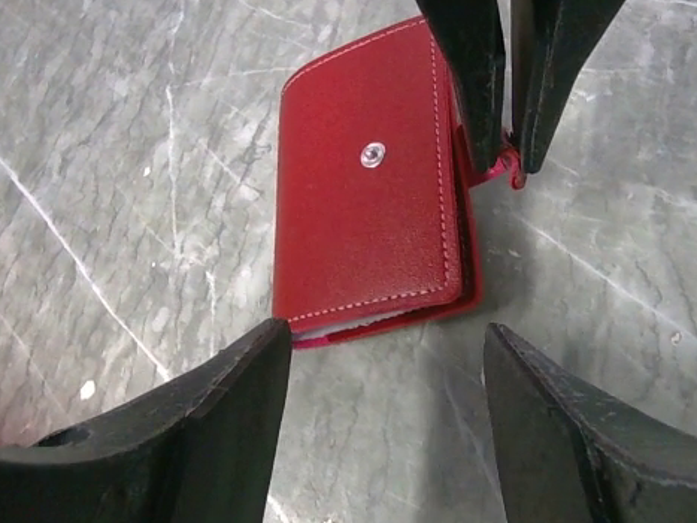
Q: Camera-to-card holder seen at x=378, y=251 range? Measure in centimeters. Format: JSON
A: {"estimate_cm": 17.1}
